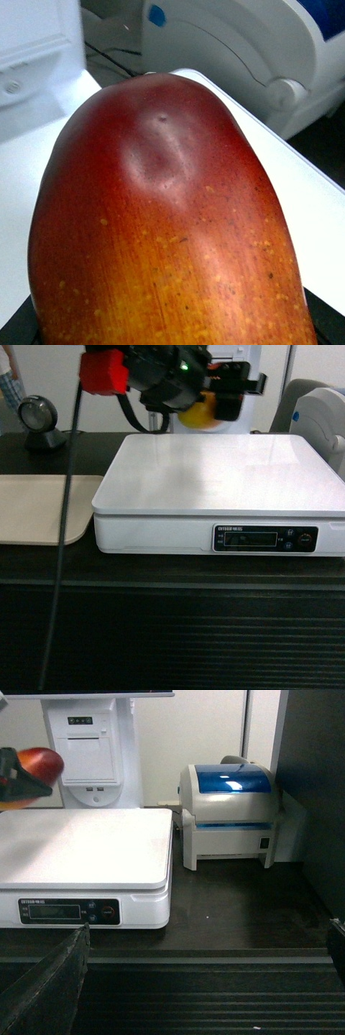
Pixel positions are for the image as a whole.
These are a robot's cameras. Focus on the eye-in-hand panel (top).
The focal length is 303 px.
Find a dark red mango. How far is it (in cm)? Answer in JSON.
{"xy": [167, 234], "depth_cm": 6.0}
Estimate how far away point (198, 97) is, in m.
0.08
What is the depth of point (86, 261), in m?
0.06
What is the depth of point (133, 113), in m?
0.07
